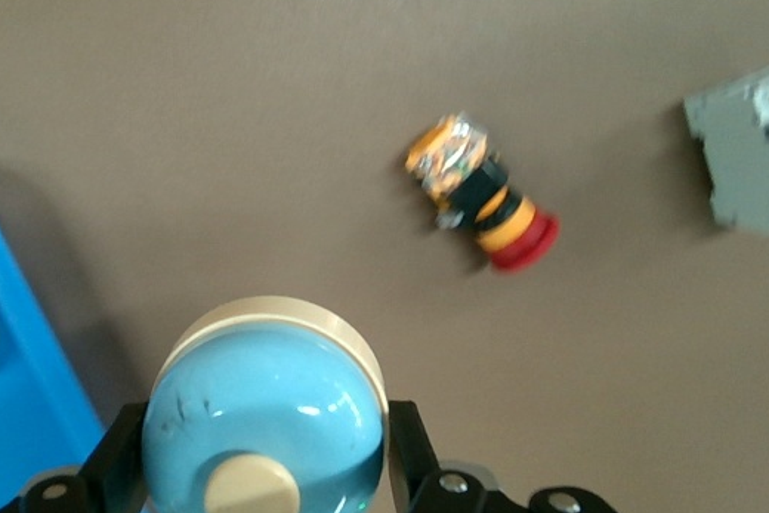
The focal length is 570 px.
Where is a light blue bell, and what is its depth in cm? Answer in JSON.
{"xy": [262, 453], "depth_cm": 12.4}
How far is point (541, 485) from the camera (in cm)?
32.7
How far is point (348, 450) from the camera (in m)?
0.129
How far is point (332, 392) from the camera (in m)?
0.130
